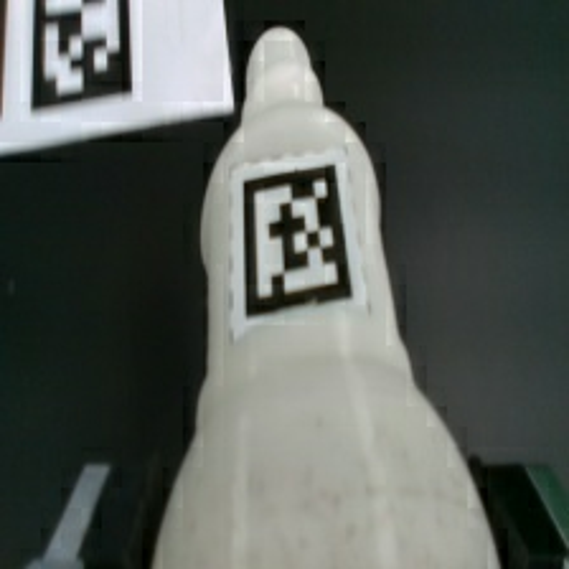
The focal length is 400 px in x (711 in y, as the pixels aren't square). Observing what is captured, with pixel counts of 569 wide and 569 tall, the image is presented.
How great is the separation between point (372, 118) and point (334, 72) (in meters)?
0.03

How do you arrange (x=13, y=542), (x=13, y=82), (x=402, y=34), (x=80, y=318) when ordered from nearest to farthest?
(x=13, y=542)
(x=80, y=318)
(x=13, y=82)
(x=402, y=34)

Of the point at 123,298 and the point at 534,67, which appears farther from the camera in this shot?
the point at 534,67

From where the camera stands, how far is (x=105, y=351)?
0.566 feet

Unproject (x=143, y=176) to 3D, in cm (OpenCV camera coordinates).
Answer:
(-7.0, -2.8, 19.3)

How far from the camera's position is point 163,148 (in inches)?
7.77

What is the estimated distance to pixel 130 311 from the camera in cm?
17.8

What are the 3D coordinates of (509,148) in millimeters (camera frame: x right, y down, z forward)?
(119, -40, 217)

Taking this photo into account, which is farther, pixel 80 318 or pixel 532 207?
pixel 532 207

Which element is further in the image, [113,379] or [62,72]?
[62,72]

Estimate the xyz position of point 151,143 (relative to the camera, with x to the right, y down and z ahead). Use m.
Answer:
(-0.067, -0.038, 0.197)

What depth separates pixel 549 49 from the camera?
0.24m

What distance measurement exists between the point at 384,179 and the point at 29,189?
6.70 inches

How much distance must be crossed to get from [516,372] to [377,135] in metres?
0.09

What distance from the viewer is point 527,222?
0.21m

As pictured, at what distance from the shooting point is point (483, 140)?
0.710ft

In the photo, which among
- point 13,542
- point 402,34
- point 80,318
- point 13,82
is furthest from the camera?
point 402,34

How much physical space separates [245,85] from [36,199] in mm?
103

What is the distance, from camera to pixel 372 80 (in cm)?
21.9

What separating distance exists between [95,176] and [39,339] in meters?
0.05

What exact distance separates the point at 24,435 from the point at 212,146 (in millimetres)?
107

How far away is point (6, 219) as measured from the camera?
0.596 ft

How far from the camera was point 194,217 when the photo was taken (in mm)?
191
